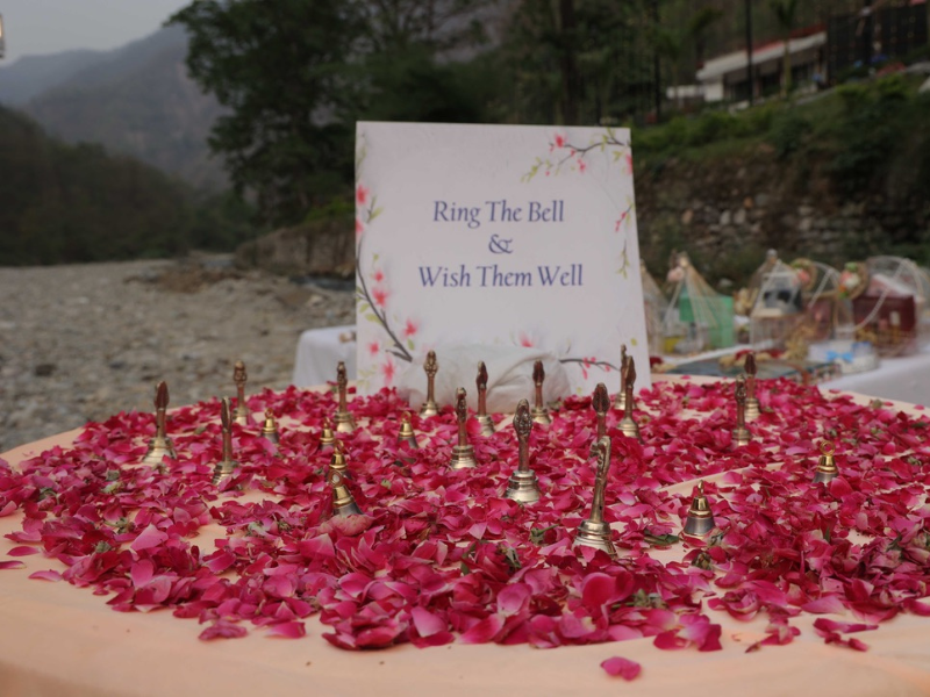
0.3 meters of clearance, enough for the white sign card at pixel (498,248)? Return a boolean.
False
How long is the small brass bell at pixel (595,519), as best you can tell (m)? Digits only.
0.10
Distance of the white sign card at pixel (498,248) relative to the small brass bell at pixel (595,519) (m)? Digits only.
0.64
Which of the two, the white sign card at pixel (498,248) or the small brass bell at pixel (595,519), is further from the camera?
white sign card
